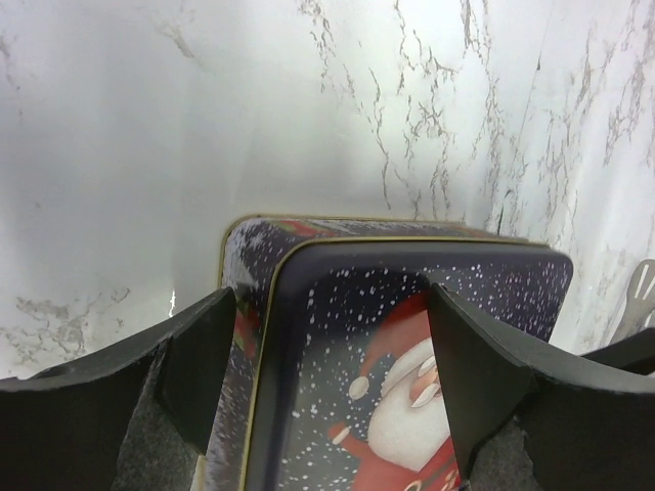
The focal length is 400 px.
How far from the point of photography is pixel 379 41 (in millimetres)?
183

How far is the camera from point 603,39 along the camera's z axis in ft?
0.98

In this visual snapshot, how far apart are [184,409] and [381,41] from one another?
6.67 inches

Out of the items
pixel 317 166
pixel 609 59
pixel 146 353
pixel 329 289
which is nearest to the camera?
pixel 146 353

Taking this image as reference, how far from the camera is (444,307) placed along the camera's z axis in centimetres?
12.5

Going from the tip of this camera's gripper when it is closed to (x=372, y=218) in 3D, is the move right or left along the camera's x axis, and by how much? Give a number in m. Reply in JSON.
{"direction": "right", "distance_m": 0.022}

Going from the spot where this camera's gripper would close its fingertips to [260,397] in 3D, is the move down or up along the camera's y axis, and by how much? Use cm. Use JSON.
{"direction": "down", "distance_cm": 3.0}

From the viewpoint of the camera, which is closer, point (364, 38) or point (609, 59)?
point (364, 38)

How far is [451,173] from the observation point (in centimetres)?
23.8

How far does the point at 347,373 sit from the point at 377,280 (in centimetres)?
3.4

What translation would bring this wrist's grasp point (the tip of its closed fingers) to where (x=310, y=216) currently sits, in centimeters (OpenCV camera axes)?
(-0.9, -3.3, 3.7)

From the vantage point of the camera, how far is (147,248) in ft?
0.48

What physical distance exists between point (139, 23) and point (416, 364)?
0.505 ft

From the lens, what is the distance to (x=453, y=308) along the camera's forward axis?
0.12 metres

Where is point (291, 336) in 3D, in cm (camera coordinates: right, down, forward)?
(-1.3, 2.7, 12.2)

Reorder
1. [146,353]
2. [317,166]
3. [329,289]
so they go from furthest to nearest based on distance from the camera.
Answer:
[317,166] → [329,289] → [146,353]

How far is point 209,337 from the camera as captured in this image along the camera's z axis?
4.75 inches

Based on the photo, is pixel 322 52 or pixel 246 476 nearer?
pixel 246 476

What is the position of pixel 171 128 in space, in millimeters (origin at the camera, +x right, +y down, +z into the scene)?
(-58, -42, 142)

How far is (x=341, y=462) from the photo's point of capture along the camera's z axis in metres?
0.15

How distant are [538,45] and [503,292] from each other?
0.585 feet

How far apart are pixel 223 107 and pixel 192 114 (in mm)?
12

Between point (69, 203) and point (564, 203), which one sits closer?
point (69, 203)

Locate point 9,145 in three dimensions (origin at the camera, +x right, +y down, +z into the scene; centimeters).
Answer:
(-9.6, -3.0, 11.7)

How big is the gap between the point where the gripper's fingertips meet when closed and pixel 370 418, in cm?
4.9

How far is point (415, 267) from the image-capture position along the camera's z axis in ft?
0.46

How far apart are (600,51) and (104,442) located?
1.257 ft
